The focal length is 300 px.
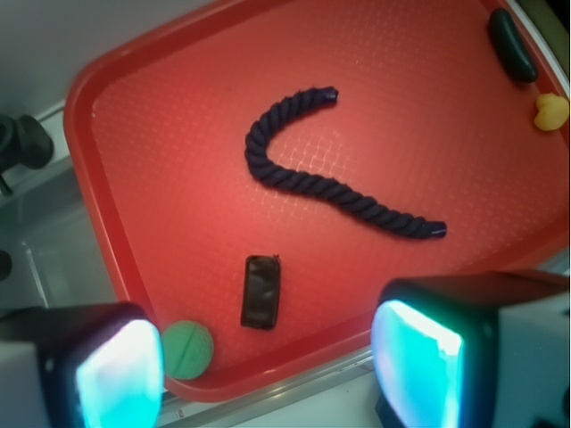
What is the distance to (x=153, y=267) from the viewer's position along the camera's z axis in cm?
23.1

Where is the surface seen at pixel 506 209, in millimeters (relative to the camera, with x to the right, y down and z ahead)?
(181, -7, 214)

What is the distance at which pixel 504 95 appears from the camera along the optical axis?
0.223m

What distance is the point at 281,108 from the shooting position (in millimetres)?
224

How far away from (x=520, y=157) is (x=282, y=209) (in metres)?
0.194

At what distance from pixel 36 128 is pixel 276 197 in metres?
0.217

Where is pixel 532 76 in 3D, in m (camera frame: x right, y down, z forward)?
(0.212, -0.115, 0.213)

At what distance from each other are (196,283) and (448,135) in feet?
0.747

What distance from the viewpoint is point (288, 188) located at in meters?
0.223

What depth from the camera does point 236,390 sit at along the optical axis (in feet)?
0.654

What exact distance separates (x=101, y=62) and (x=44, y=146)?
0.088 m

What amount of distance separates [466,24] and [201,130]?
0.243 m

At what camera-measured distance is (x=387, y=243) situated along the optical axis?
21.9cm

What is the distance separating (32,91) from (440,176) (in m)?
0.350

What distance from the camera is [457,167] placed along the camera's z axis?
220 mm

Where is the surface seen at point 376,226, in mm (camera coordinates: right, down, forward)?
(79, 6, 221)

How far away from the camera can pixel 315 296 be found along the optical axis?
0.219 meters

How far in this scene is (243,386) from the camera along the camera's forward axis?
0.656 ft
